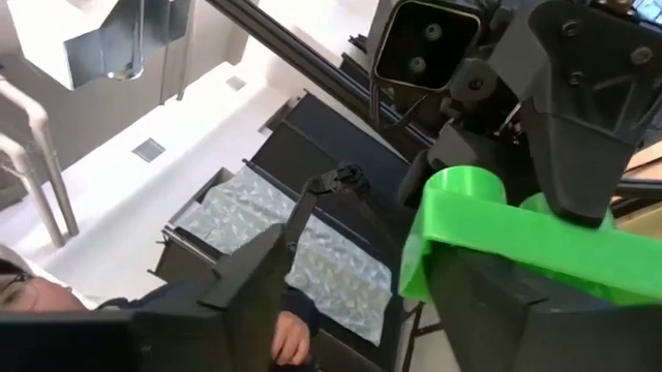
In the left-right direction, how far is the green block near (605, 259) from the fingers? 6.2 centimeters to the right or so.
